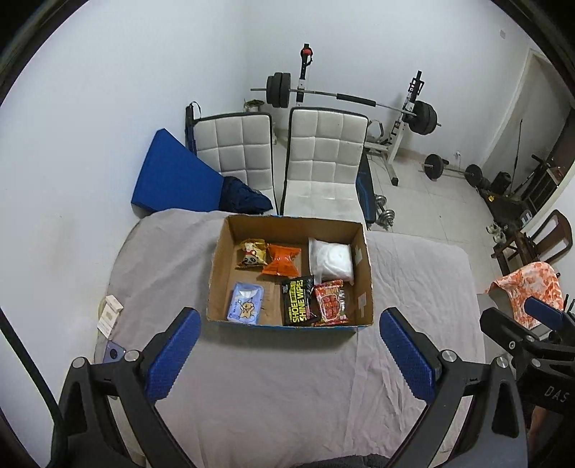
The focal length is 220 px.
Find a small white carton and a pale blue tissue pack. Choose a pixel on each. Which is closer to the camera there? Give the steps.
Small white carton: pixel (110, 313), depth ≈ 41.1 cm
Pale blue tissue pack: pixel (245, 302), depth ≈ 46.6 cm
Depths: 41.1 < 46.6
Answer: small white carton
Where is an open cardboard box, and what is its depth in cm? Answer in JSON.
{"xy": [217, 274], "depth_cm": 45.6}
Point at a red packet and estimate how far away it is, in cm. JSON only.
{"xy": [332, 302], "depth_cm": 47.7}
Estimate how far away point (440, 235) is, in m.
1.578
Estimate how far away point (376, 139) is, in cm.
201.0
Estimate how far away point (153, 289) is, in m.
0.477
